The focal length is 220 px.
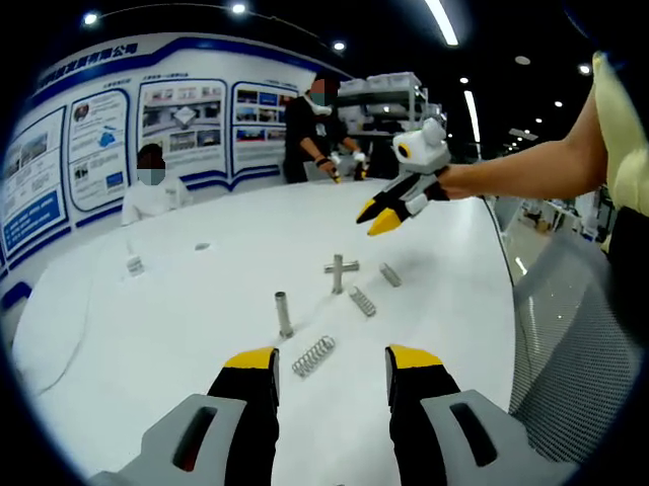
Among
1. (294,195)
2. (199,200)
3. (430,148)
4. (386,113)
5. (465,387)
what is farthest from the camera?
(386,113)

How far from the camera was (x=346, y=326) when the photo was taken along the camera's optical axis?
24.8cm

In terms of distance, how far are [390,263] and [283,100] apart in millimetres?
2709

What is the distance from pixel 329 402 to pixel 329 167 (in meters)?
1.243

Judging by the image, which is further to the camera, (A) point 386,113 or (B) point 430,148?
(A) point 386,113

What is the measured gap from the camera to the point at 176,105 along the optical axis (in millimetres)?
1307

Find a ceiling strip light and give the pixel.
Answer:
(446,21)

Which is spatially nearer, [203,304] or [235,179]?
[203,304]

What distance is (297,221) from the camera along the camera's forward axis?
61.8cm

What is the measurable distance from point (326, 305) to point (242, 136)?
238.2 centimetres

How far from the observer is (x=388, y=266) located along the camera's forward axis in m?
0.366

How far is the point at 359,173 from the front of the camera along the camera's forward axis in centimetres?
149.6

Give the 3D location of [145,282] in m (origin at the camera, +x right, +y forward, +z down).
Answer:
(-0.345, 0.293, 0.066)

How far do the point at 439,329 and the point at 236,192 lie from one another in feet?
7.991

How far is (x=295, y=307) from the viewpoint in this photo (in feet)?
0.913

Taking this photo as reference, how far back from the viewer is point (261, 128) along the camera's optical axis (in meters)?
2.148

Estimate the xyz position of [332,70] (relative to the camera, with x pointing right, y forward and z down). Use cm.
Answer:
(5.5, 253.7, -281.7)

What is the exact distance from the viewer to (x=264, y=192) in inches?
41.85
